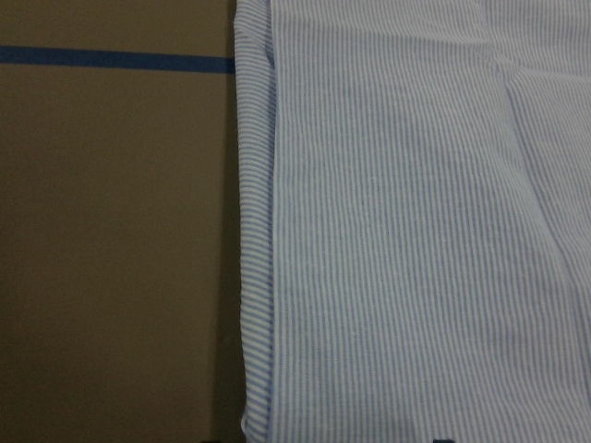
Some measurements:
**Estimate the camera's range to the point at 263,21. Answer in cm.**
22.1 centimeters.

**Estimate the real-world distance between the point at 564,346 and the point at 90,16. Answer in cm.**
26.9 centimeters.

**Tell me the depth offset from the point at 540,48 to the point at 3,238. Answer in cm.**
-8.4 centimeters.

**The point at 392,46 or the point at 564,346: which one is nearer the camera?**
The point at 564,346.

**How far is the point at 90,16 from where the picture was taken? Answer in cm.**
21.3 centimeters.

